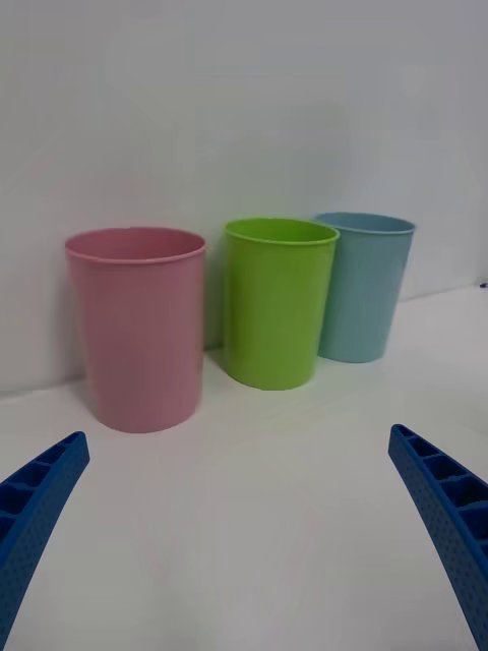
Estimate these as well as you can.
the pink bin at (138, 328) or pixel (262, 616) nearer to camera The nearer one is pixel (262, 616).
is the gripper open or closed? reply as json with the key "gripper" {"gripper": "open"}
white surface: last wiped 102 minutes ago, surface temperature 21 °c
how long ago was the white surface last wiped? it was last wiped 102 minutes ago.
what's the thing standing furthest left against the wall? a pink bin
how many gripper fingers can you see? there are two gripper fingers in view.
